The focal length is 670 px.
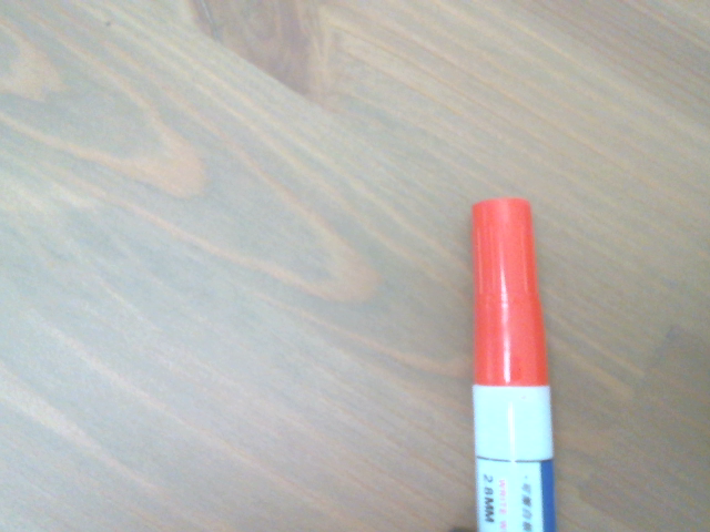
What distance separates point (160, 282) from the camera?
0.149 m

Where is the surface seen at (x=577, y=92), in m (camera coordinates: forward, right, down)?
(0.161, 0.053, -0.042)

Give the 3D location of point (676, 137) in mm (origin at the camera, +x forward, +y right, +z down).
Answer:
(161, 76, -31)

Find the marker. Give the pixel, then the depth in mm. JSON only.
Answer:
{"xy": [511, 366], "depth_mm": 137}

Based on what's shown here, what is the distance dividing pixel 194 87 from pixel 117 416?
0.075m

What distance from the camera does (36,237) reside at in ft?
0.487

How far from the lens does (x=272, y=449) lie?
0.147 meters

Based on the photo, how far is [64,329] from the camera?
0.147m

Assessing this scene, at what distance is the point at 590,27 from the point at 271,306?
0.101 meters

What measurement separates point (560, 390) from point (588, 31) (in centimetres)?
8.6

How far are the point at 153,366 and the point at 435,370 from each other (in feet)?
0.204

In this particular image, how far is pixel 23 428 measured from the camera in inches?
5.66

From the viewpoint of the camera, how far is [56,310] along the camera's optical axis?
0.147 metres

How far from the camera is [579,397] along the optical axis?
153 millimetres

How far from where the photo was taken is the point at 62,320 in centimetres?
14.7
